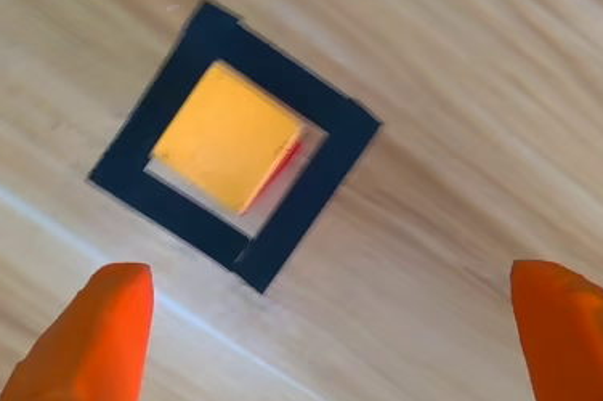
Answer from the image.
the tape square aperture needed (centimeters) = 10
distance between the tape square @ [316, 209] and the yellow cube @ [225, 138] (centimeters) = 9
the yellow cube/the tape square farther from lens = tape square
